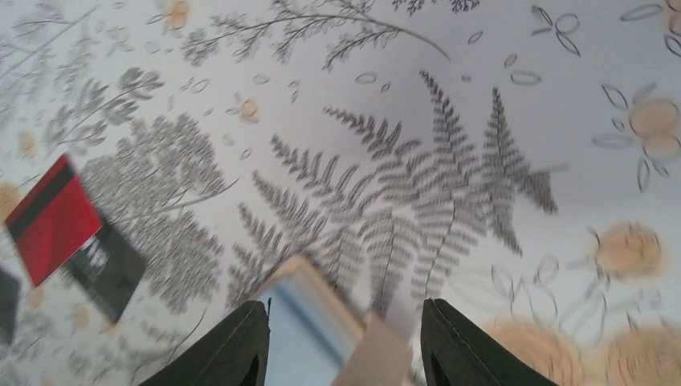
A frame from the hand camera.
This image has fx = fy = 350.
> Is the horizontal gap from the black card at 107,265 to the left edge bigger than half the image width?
No
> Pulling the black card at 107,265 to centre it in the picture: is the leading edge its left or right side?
Right
